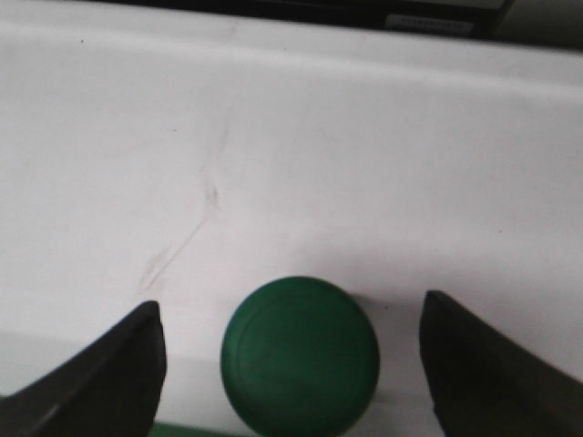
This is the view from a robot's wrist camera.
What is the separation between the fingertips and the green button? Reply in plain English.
Looks like 15 mm.
